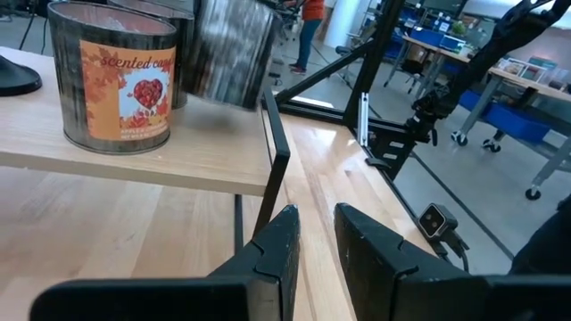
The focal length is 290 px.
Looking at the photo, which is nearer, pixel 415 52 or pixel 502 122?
pixel 502 122

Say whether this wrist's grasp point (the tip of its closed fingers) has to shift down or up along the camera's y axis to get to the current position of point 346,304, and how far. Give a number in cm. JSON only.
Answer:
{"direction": "down", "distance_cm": 14.4}

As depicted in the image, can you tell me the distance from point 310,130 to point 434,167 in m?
2.334

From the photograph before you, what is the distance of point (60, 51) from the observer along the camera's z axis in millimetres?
179

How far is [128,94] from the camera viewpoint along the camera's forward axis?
0.631 feet

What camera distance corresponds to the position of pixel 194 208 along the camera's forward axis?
15.55 inches

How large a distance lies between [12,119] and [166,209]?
195mm

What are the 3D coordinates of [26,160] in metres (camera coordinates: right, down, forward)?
(-0.172, -0.002, 0.188)

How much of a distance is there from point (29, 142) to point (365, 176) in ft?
1.760

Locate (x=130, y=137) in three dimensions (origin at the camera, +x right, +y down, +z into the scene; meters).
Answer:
(-0.115, -0.019, 0.210)

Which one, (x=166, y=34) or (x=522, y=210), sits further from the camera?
(x=522, y=210)

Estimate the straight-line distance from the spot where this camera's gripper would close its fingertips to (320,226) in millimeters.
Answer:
337

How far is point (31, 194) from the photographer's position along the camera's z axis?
1.111 ft

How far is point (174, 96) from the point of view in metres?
0.293

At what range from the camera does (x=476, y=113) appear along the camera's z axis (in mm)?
3292

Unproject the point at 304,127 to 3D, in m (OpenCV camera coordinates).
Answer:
(0.043, -0.090, 0.740)

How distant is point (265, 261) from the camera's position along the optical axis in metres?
0.064

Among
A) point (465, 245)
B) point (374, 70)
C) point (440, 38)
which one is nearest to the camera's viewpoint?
point (465, 245)

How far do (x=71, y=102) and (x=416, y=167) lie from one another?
8.920 ft

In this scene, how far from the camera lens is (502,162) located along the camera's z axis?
3.265 meters

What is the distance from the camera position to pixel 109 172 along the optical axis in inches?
7.96

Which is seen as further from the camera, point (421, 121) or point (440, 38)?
point (440, 38)

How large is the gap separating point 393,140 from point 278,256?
2.857 ft

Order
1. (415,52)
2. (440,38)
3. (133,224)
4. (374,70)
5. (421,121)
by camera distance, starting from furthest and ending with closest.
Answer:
(415,52)
(440,38)
(421,121)
(374,70)
(133,224)

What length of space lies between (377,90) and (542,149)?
2.026 m

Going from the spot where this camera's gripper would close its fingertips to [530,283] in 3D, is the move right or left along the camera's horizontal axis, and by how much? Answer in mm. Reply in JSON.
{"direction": "right", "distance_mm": 19}

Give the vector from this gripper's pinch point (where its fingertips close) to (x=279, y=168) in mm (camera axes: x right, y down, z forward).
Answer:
(-16, -15, 110)
